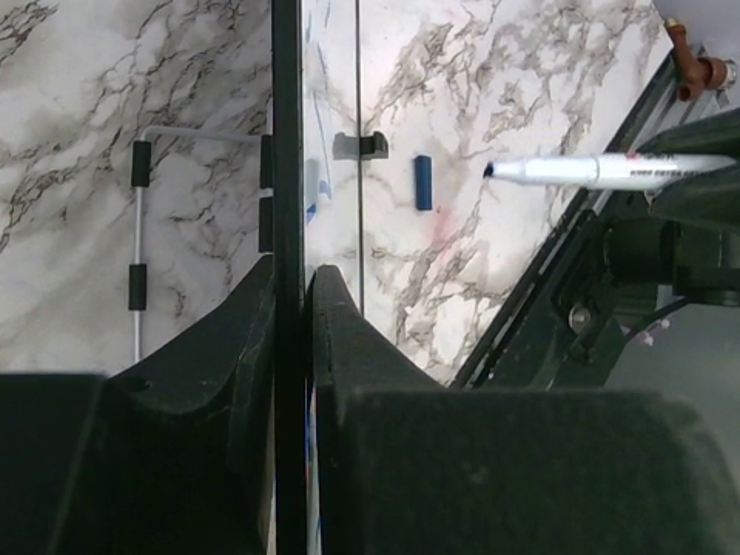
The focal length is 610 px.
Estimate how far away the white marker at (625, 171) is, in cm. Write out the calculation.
Physical size ≈ 6.1 cm
Opposite edges: (484, 171), (708, 171)
Size in pixels = 708 − 484 = 224 px
Depth = focal length × physical size ÷ size in pixels = 610 × 6.1 ÷ 224 = 16.6 cm
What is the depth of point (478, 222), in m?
0.50
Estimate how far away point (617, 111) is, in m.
0.62
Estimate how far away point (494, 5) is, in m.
0.53
